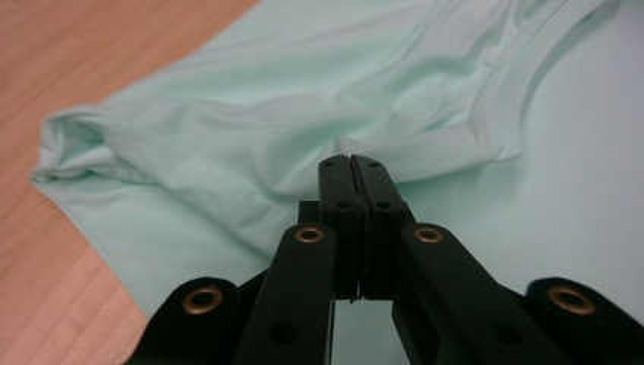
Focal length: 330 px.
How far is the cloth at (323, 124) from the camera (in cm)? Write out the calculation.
Real span: about 23.7 cm
Endpoints: (57, 200), (542, 62)
Apparent span = sqrt((542 - 57)^2 + (200 - 62)^2) = 504 px
Depth = focal length * real span / apparent span = 330 * 23.7 / 504 = 15.5 cm
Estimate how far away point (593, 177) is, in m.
0.139
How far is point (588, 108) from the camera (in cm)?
15.5
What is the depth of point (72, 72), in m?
0.180
